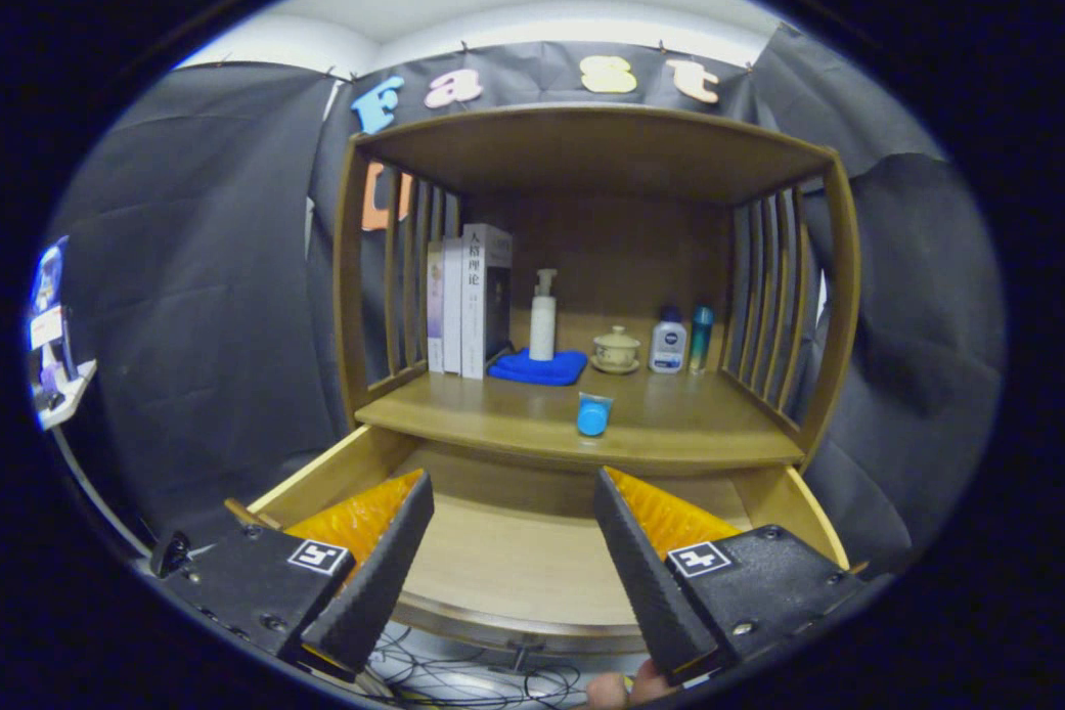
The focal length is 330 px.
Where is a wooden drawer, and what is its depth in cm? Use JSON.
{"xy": [515, 580], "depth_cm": 23.3}
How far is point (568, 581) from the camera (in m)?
0.231
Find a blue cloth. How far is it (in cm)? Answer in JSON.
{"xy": [519, 368], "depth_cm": 50.7}
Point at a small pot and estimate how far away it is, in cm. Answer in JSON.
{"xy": [615, 345], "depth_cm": 52.2}
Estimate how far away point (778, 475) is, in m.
0.249
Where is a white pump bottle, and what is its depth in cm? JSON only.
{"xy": [541, 304], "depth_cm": 56.8}
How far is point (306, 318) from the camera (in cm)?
101.3
